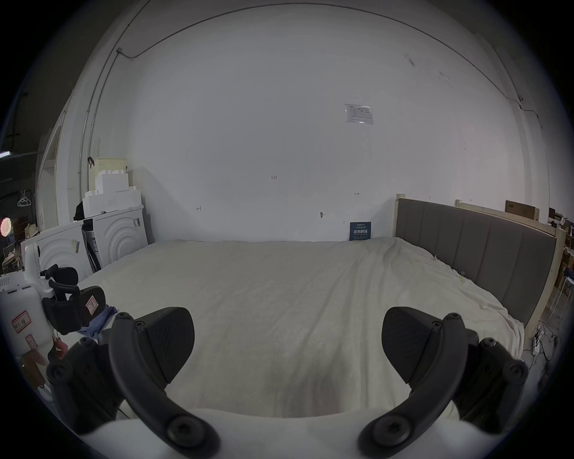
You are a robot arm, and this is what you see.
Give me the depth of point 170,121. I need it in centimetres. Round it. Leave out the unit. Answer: 112
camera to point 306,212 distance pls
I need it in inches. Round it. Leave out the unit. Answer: 49
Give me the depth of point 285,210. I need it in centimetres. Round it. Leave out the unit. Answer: 125
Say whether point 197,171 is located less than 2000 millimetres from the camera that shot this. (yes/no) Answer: Yes
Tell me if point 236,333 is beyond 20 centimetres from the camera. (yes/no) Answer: Yes
